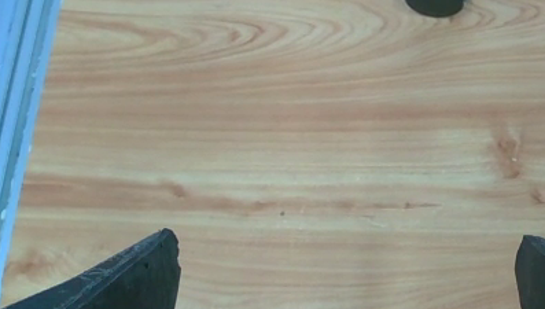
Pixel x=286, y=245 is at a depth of 36.4 cm.
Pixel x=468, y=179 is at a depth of 34.7 cm.
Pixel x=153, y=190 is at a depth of 40.0 cm.
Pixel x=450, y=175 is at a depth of 35.1 cm.
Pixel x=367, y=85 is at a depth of 38.4 cm.
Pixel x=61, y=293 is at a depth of 10.7 cm.
